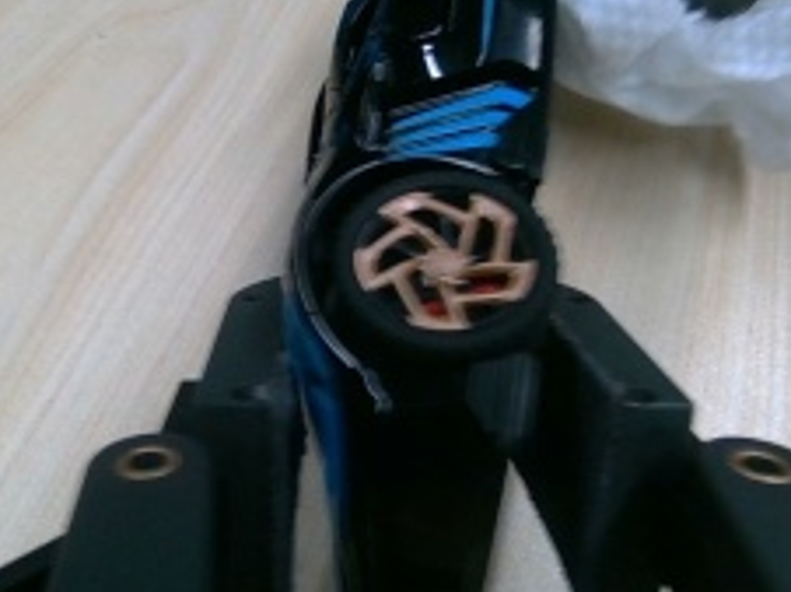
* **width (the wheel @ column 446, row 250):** 0.9 inches.
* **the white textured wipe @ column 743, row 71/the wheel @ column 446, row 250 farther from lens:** The white textured wipe.
